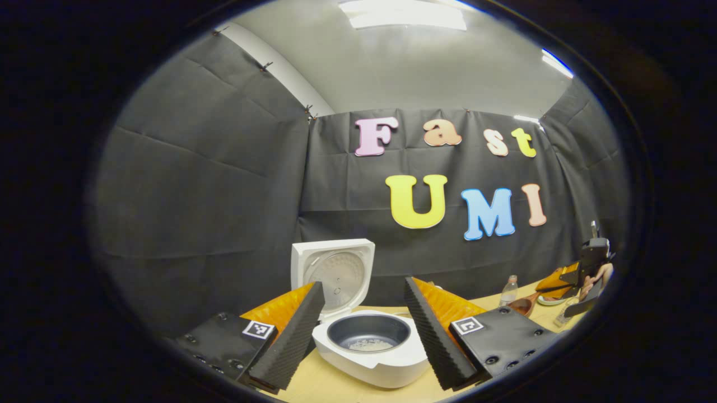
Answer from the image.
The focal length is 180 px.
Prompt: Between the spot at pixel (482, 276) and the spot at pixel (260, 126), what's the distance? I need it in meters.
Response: 1.496

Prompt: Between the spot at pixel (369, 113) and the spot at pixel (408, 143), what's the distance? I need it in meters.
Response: 0.423

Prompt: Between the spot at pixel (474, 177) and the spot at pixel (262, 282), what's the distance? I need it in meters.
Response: 1.309

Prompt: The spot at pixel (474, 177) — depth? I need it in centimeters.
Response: 87.4

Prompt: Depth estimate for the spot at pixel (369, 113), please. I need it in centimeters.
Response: 115.9

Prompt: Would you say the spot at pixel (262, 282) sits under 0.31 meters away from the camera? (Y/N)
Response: N

